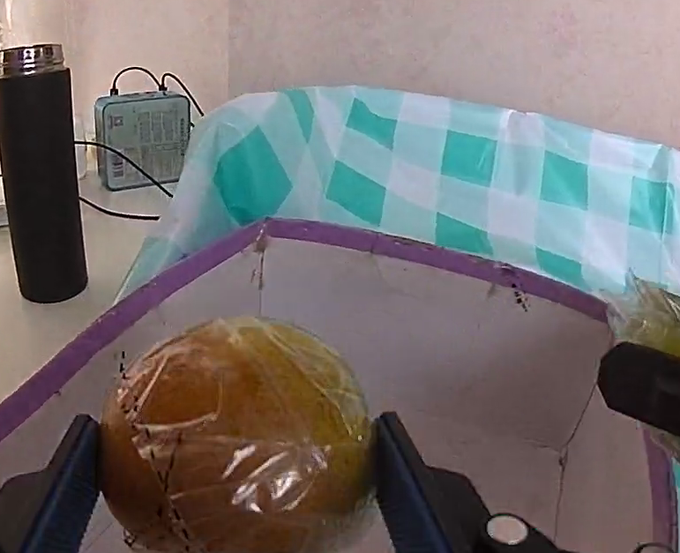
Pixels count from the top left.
the spot at (349,11) depth = 0.95 m
estimated depth of the spot at (497,239) = 0.54 m
the spot at (227,122) camera range = 0.36 m
farther target (the spot at (526,274), the spot at (564,154)) = the spot at (564,154)
the spot at (11,44) depth (from camera) = 0.90 m
